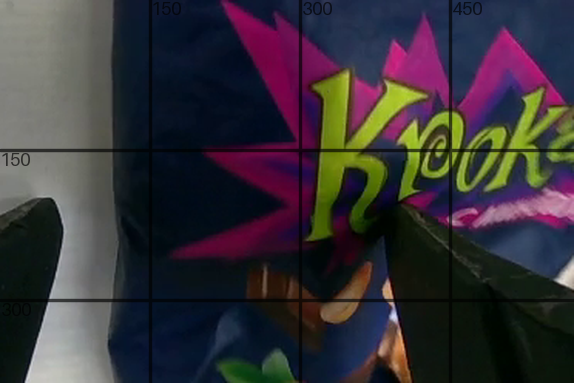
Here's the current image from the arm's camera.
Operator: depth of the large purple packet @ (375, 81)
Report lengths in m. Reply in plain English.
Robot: About 0.122 m.
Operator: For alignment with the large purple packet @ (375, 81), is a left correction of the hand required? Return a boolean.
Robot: False
